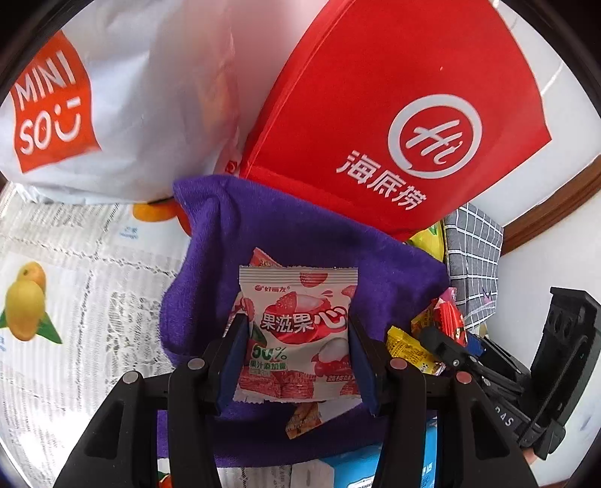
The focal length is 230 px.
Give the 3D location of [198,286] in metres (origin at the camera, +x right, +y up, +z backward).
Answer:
(-0.061, -0.016, -0.135)

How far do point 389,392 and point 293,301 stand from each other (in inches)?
2.50

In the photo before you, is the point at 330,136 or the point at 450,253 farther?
the point at 450,253

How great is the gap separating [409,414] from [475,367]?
0.365 feet

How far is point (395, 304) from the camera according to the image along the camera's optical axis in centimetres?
25.7

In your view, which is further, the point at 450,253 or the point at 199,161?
the point at 450,253

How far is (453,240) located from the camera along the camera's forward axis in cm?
29.6

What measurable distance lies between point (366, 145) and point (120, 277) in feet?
0.69

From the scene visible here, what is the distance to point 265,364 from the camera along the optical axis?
0.10 meters

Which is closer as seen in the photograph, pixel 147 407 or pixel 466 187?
pixel 147 407

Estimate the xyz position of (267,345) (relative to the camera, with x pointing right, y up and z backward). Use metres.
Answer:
(-0.014, -0.041, -0.105)

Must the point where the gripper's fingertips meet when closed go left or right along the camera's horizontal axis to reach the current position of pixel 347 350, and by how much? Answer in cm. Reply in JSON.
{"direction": "right", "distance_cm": 2.5}

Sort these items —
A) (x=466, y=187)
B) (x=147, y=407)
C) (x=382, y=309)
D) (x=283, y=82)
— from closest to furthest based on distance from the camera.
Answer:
(x=147, y=407)
(x=283, y=82)
(x=466, y=187)
(x=382, y=309)

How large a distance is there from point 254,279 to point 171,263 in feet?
0.27

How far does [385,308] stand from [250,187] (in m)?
0.19

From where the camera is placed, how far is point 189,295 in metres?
0.13

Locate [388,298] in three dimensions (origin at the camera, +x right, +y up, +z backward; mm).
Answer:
(109, -44, -254)

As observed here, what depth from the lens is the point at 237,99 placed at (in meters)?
0.15

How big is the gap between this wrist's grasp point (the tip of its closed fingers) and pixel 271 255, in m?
0.09

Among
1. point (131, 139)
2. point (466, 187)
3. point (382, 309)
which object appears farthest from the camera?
point (382, 309)

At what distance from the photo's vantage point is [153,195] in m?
0.15

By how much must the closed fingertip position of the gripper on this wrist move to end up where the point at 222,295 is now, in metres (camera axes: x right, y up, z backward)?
(-0.055, 0.009, -0.037)

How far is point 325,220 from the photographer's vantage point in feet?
0.70

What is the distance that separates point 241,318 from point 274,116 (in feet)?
0.42

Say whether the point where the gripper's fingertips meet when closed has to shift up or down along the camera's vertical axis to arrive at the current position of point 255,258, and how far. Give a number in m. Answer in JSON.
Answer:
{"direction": "up", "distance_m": 0.037}

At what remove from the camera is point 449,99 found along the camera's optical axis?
0.10 m

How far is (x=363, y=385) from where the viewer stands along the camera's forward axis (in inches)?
3.06
